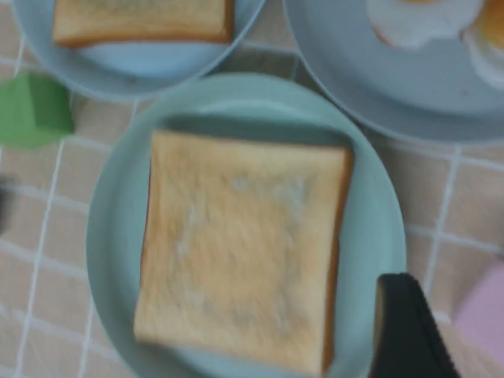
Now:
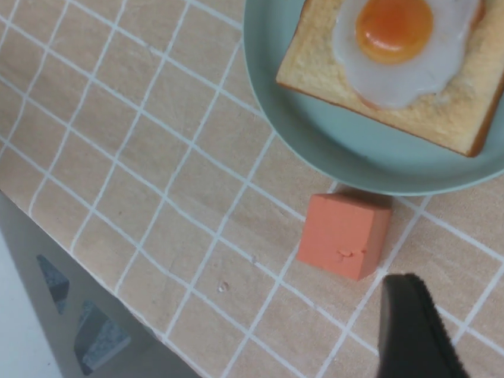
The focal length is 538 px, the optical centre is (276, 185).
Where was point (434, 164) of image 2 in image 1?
[298, 377]
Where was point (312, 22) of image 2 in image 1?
[153, 271]
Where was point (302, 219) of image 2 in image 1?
out of view
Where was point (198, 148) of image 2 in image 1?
out of view
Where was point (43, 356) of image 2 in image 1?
out of view
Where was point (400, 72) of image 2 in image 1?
[240, 307]
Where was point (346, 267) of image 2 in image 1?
out of view
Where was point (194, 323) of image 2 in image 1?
out of view
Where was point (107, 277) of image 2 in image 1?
out of view
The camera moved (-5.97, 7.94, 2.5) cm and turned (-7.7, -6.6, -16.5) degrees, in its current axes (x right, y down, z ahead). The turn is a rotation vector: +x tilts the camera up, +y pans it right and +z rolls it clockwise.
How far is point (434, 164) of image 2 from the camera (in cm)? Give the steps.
Match in image 1: (298, 377)
Lens distortion: small
Corrected for the turn = (298, 377) rotated by (7.7, 6.6, 16.5) degrees = (314, 308)
Shift in y = 308 - 164 = 144 px
Pixels from centre = 308 - 185 = 123 px
Depth = (focal length · move down - pixels from centre · move ahead) / shift = (538 · 7.94 - 123 · 2.5) / 144 = (4271.72 - 307.5) / 144 = 3964.22 / 144 = 27.5 cm
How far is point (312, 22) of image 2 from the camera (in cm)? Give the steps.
Match in image 1: (153, 271)
Lens distortion: small
Corrected for the turn = (153, 271) rotated by (7.7, 6.6, 16.5) degrees = (208, 169)
Shift in y = 169 - 22 = 147 px
Pixels from centre = 169 - 185 = -16 px
Depth = (focal length · move down - pixels from centre · move ahead) / shift = (538 · 7.94 - (-16) · 2.5) / 147 = (4271.72 - (-40)) / 147 = 4311.72 / 147 = 29.3 cm
